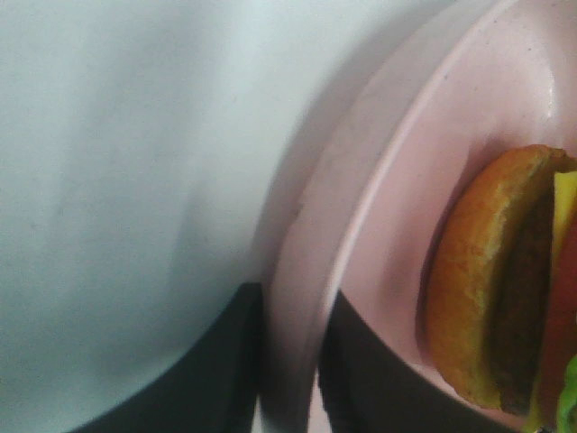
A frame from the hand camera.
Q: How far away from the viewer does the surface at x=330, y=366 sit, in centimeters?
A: around 9.7cm
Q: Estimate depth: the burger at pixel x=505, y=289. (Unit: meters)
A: around 0.143m
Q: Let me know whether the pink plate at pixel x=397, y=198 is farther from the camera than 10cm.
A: yes
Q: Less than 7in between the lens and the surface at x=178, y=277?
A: yes
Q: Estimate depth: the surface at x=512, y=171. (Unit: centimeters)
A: around 14.8cm
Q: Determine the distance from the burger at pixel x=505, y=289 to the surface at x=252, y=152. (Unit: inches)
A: around 3.6in
